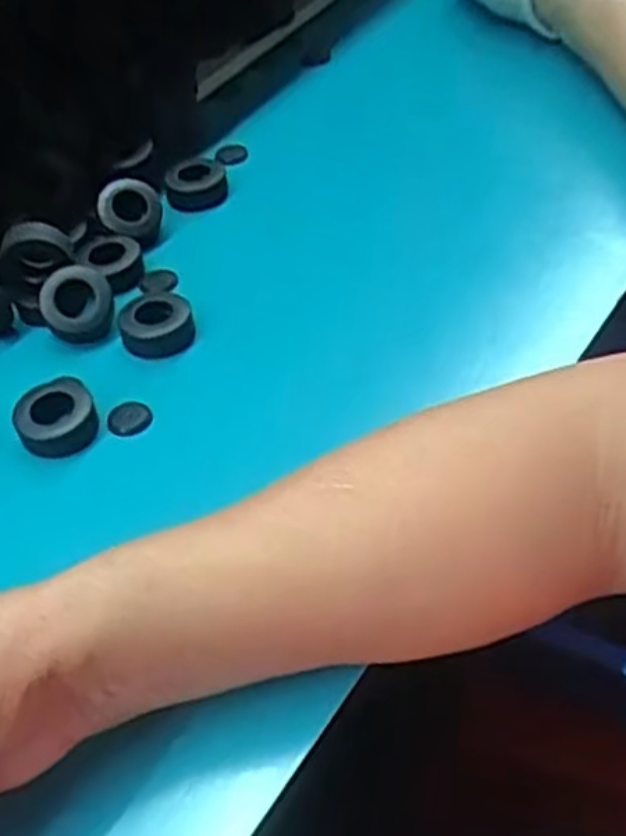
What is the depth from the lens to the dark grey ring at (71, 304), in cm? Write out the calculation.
Edge pixels: (76, 264), (75, 344)
Real size across the line of sight: about 4.2 cm
Size in the image = sqrt((76 - 75)^2 + (344 - 264)^2) = 80 px
Focal length: about 920 px
Distance from the camera = focal length * real size / size in the image = 920 * 4.2 / 80 = 48.3 cm
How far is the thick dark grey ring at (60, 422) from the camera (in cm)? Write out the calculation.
Edge pixels: (12, 418), (99, 418)
Real size across the line of sight: about 4.1 cm
Size in the image = 99 - 12 = 87 px
Distance from the camera = focal length * real size / size in the image = 920 * 4.1 / 87 = 43.4 cm
